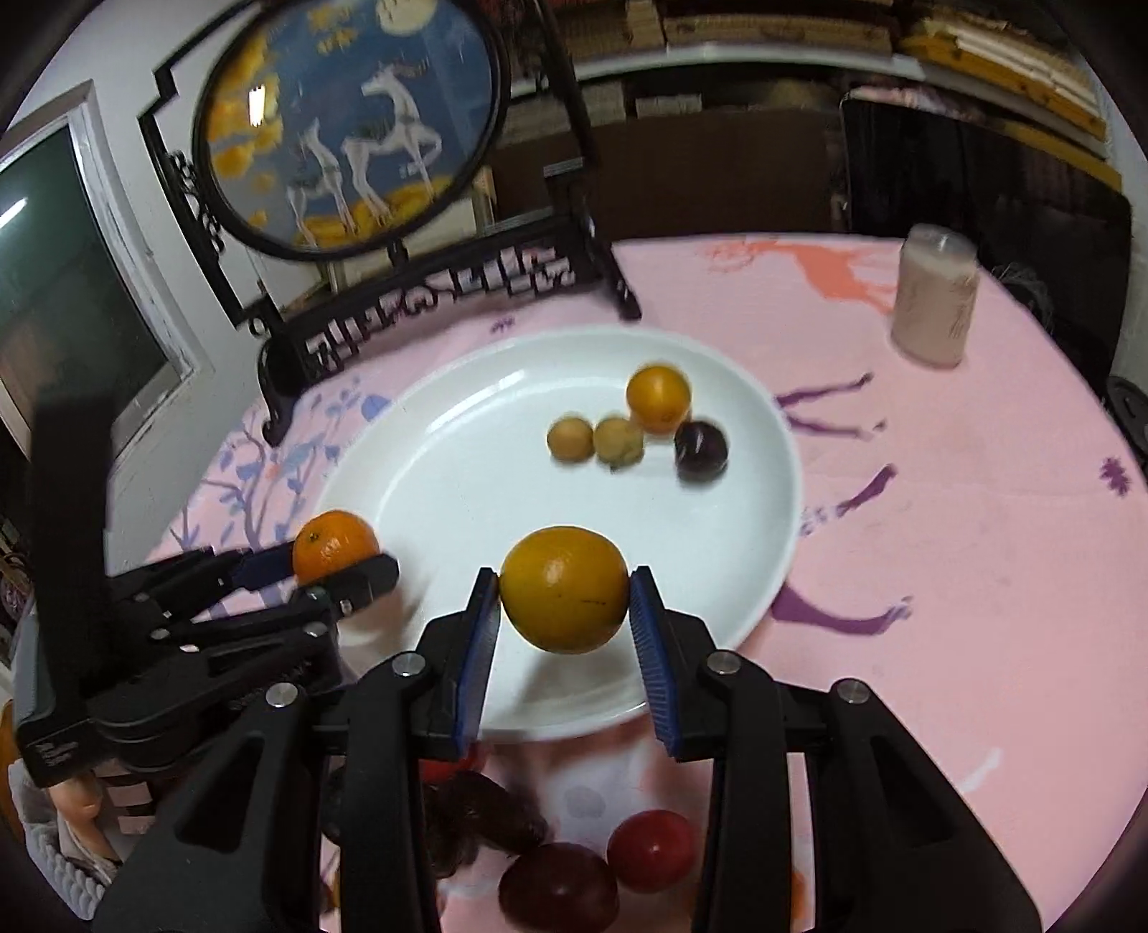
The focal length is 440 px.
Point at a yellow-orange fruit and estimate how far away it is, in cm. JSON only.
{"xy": [565, 589], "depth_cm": 10.6}
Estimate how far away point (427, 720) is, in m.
0.064
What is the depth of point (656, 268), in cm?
41.9
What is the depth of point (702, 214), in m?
0.878
